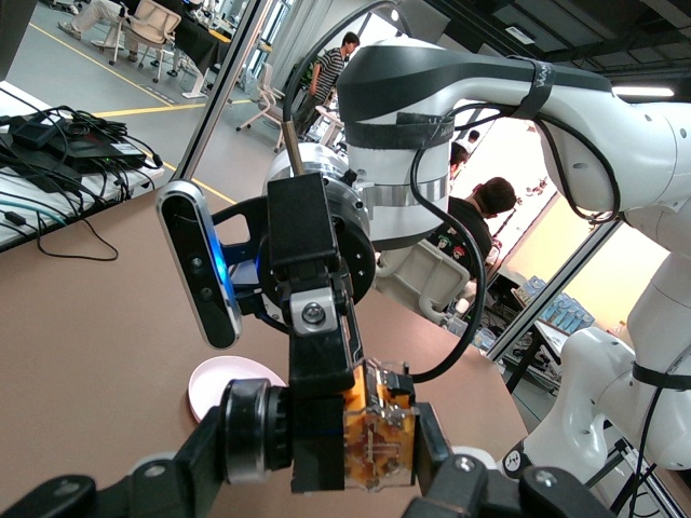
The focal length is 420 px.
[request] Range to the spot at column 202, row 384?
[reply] about 68.4cm
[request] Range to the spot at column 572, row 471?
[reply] about 72.0cm
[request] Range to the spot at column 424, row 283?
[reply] about 206.3cm
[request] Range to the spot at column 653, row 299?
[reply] about 62.5cm
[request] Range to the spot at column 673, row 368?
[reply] about 61.4cm
